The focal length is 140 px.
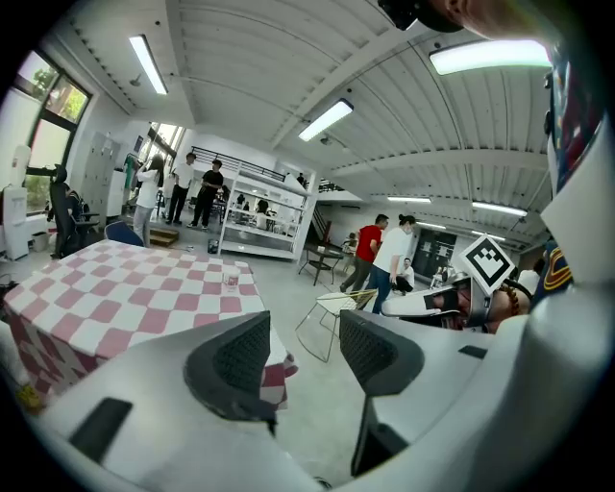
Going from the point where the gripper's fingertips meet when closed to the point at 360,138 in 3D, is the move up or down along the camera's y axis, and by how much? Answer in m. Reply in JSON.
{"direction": "up", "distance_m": 2.017}

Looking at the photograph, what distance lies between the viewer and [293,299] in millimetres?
2033

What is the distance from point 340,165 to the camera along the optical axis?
12.079ft

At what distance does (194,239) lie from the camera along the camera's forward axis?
300.8cm

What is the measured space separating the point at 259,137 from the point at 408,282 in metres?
5.523

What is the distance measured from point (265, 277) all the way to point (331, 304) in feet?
5.236

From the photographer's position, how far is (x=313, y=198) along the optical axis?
382.5 centimetres

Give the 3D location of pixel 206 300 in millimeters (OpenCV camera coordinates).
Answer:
(-304, 174, 378)

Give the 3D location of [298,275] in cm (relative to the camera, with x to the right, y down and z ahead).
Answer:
(-15.2, 67.5, 303.5)

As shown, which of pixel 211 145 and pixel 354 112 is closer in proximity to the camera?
pixel 354 112

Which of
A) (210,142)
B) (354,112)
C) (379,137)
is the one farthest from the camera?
(210,142)

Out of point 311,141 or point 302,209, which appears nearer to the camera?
point 311,141

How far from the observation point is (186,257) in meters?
0.593

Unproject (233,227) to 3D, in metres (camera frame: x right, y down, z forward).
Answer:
(-1.511, -0.342, 2.836)

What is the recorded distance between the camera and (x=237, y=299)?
0.442 metres

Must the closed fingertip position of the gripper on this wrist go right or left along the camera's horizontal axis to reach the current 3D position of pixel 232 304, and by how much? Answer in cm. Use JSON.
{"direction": "left", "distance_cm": 23.9}

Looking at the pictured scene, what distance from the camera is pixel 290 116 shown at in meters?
2.123

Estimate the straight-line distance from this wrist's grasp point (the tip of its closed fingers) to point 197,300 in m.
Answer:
0.432

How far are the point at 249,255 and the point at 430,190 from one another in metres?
5.027

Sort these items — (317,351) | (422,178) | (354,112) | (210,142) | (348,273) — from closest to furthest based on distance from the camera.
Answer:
(317,351) → (354,112) → (422,178) → (348,273) → (210,142)

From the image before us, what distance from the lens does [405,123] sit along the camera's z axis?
147.8cm

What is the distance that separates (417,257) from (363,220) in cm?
286.5

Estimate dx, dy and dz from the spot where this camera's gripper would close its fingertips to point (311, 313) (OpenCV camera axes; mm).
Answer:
(75, 873, 1690)

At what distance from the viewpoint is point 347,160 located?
3302mm

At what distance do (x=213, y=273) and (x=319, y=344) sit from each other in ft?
4.188

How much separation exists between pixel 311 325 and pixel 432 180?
3872 millimetres
